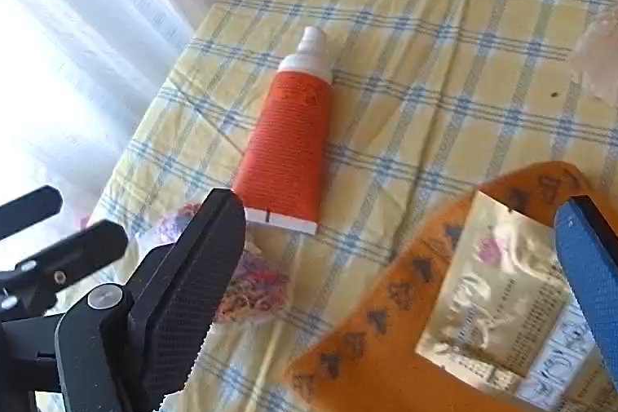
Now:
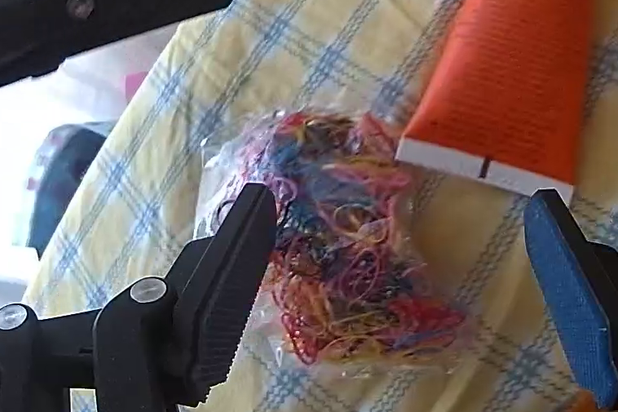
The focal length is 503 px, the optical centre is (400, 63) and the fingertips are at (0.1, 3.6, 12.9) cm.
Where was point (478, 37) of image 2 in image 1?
[258, 149]
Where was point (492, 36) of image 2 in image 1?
[264, 148]
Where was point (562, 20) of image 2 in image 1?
[298, 136]
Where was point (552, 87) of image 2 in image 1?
[296, 171]
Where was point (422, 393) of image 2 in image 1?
[259, 345]
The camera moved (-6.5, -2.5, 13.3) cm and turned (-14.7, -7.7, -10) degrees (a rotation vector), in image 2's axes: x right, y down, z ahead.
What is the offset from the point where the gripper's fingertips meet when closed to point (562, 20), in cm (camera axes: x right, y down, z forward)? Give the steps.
In image 1: (298, 136)
Lens distortion: small
Corrected for the turn = (298, 136) rotated by (14.7, 7.7, 10) degrees = (367, -6)
Parallax in x = 367 − 562 = -195 px
Pixels from centre = 367 − 400 = -33 px
Depth = (focal length × move right − pixels from centre × move ahead) / parallax = (503 × (-6.5) − (-33) × 13.3) / (-195) = (-3269.5 − (-438.9)) / (-195) = -2830.6 / (-195) = 14.5 cm
Right of the camera ≈ 4.9 cm
Down from the camera ≈ -1.3 cm
Offset = (right, down, depth) − fingertips = (4.9, -1.3, 14.5) − (0.1, 3.6, 12.9) = (4.8, -4.9, 1.6) cm
Between the fingers? no
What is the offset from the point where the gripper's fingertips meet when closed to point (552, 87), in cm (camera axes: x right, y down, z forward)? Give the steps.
In image 1: (296, 171)
Lens distortion: small
Corrected for the turn = (296, 171) rotated by (14.7, 7.7, 10) degrees = (361, 27)
Parallax in x = 361 − 552 = -191 px
Pixels from centre = 361 − 400 = -39 px
Depth = (focal length × move right − pixels from centre × move ahead) / parallax = (503 × (-6.5) − (-39) × 13.3) / (-191) = (-3269.5 − (-518.7)) / (-191) = -2750.8 / (-191) = 14.4 cm
Right of the camera = (x − centre x) × depth / focal length = (552 − 400) × 14.4 / 503 = 4.4 cm
Down from the camera = (y − centre y) × depth / focal length = (87 − 63) × 14.4 / 503 = 0.7 cm
Offset = (right, down, depth) − fingertips = (4.4, 0.7, 14.4) − (0.1, 3.6, 12.9) = (4.3, -2.9, 1.5) cm
Between the fingers? no
